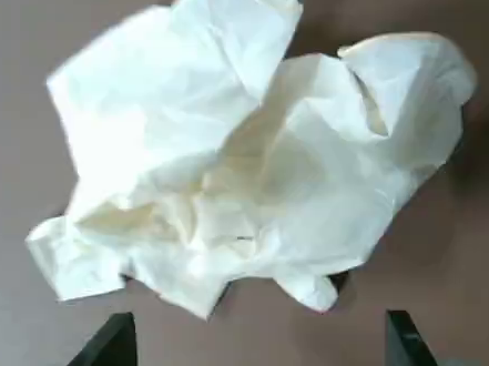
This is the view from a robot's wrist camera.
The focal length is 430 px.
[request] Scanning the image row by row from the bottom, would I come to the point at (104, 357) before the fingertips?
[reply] Yes.
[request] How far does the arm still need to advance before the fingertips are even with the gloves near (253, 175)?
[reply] Looks like 3 centimeters.
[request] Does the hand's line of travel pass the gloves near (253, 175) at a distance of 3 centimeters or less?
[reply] No.
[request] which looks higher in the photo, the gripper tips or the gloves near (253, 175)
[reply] In the photo, the gloves near (253, 175) appears higher than the gripper tips.
